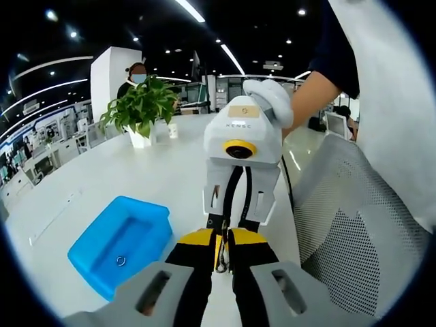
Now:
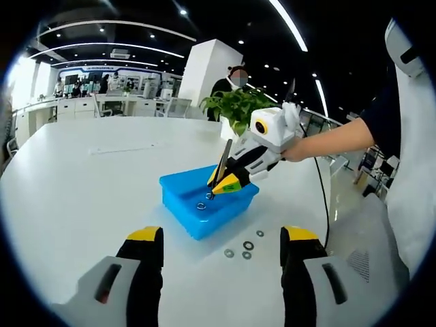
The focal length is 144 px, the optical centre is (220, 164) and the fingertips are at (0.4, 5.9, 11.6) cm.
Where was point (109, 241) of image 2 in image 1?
out of view
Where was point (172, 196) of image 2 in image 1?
[87, 268]
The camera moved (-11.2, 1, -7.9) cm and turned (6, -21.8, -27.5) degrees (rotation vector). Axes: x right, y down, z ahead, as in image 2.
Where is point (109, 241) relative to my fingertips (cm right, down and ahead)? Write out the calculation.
In image 1: out of view, so can't triangulate
Depth by eye ≈ 13.6 cm
Right of the camera ≈ -15.9 cm
Down from the camera ≈ 11.0 cm
From the fingertips = (right, down, depth) - fingertips = (-15.9, 11.0, 13.6) - (0.4, 5.9, 11.6) = (-16.3, 5.1, 2.0) cm
If I closed now, would that point be between the fingertips? no
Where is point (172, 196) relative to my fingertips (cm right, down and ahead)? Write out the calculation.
In image 1: (87, 268)
Lens distortion: too large to triangulate
Depth by eye ≈ 20.6 cm
Right of the camera ≈ -7.3 cm
Down from the camera ≈ 4.9 cm
From the fingertips = (right, down, depth) - fingertips = (-7.3, 4.9, 20.6) - (0.4, 5.9, 11.6) = (-7.7, -1.0, 9.0) cm
If I closed now, would that point be between the fingertips? no
